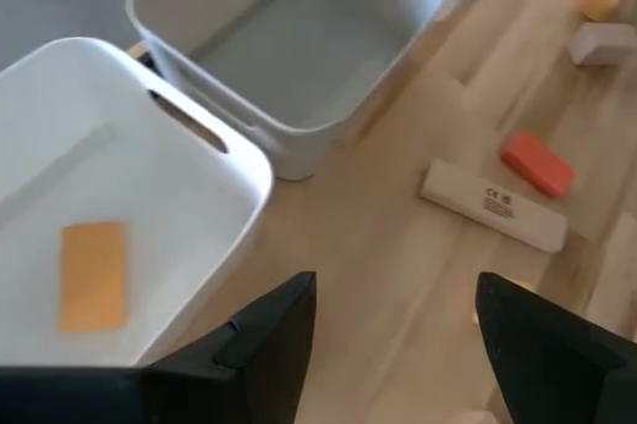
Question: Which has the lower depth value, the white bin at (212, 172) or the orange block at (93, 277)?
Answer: The orange block

